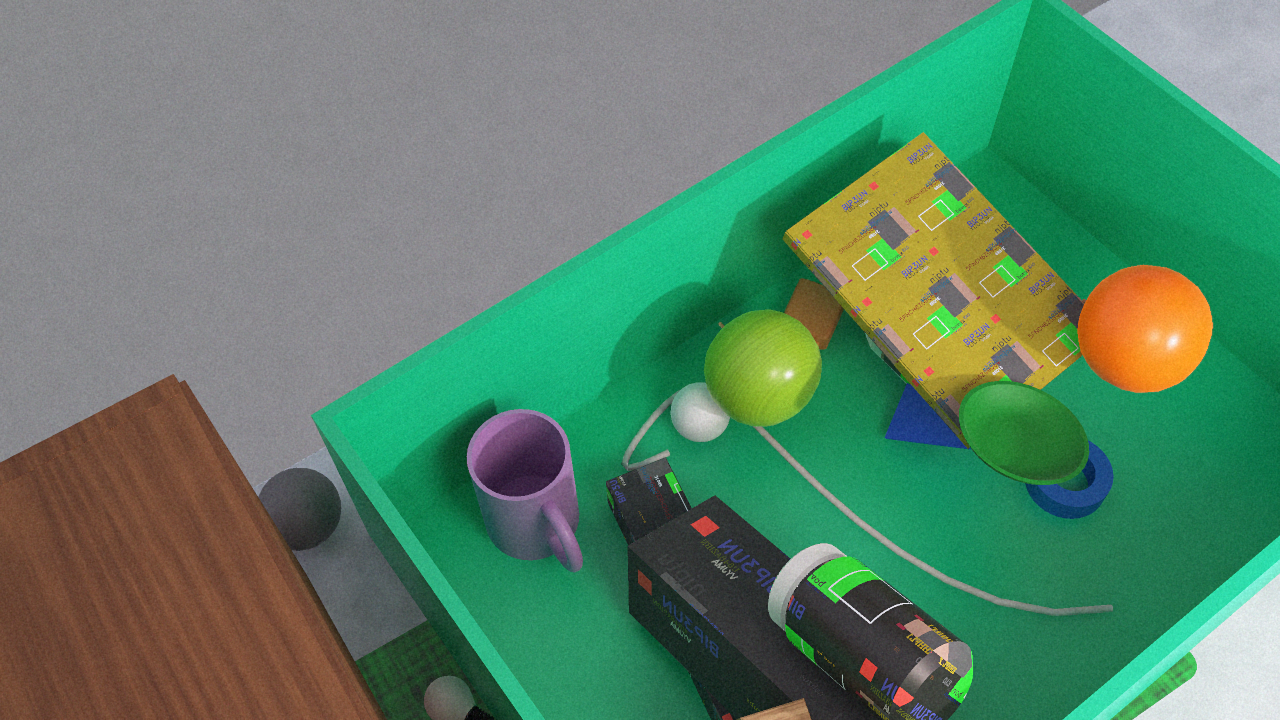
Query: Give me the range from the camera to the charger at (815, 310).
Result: Around 0.972 m
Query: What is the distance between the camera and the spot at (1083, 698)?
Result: Around 0.831 m
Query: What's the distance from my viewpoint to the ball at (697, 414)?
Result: Around 0.904 m
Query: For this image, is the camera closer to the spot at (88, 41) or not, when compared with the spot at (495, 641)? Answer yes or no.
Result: No
